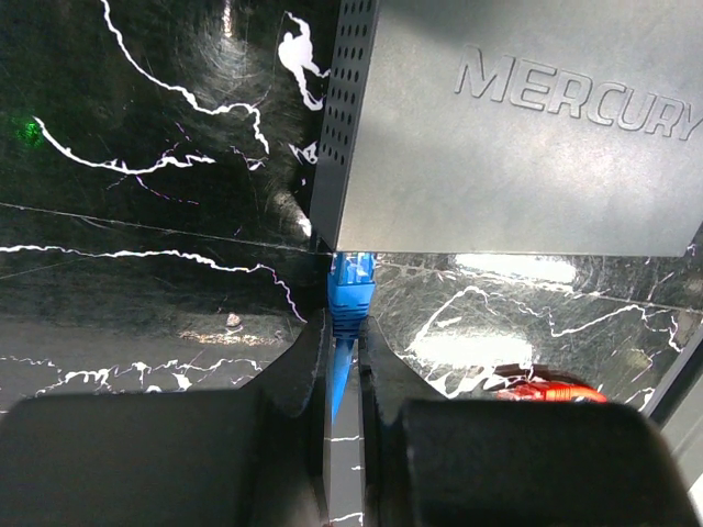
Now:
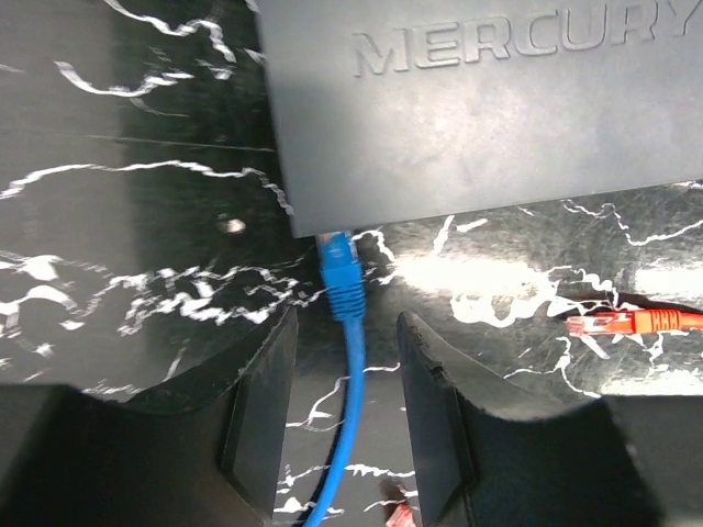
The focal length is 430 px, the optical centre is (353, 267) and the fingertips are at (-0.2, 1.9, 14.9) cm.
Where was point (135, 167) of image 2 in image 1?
[123, 254]
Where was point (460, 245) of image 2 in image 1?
[436, 336]
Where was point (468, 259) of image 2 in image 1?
[439, 348]
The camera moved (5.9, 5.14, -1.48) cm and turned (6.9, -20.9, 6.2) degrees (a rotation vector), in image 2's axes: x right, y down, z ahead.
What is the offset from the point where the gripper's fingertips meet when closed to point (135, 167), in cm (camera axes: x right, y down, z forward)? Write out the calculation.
In image 1: (123, 254)
Lens distortion: small
With the camera's turn undone = (123, 254) rotated by (-6.9, 20.9, -6.2) degrees = (300, 319)
Parallax in x = 300 - 135 = 165 px
Pixels from centre = 300 - 353 = -53 px
Depth = (focal length × move right - pixels from centre × move ahead) / parallax = (430 × 5.9 - (-53) × (-1.48)) / 165 = (2537 - 78.44) / 165 = 2458.56 / 165 = 14.9 cm
Right of the camera = (x - centre x) × depth / focal length = (135 - 353) × 14.9 / 430 = -7.6 cm
Down from the camera = (y - centre y) × depth / focal length = (167 - 267) × 14.9 / 430 = -3.5 cm
Offset = (right, down, depth) - fingertips = (-7.6, -3.5, 14.9) - (-0.2, 1.9, 14.9) = (-7.4, -5.4, 0.0) cm
Between the fingers? no
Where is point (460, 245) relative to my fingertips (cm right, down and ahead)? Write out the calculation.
In image 1: (436, 336)
Lens distortion: small
With the camera's turn undone = (436, 336) rotated by (-6.9, 20.9, -6.2) degrees = (637, 386)
Parallax in x = 637 - 460 = 177 px
Pixels from centre = 637 - 353 = 284 px
Depth = (focal length × move right - pixels from centre × move ahead) / parallax = (430 × 5.9 - 284 × (-1.48)) / 177 = (2537 - (-420.32)) / 177 = 2957.32 / 177 = 16.7 cm
Right of the camera = (x - centre x) × depth / focal length = (460 - 353) × 16.7 / 430 = 4.2 cm
Down from the camera = (y - centre y) × depth / focal length = (245 - 267) × 16.7 / 430 = -0.9 cm
Offset = (right, down, depth) - fingertips = (4.2, -0.9, 16.7) - (-0.2, 1.9, 14.9) = (4.4, -2.8, 1.8) cm
Between the fingers? no
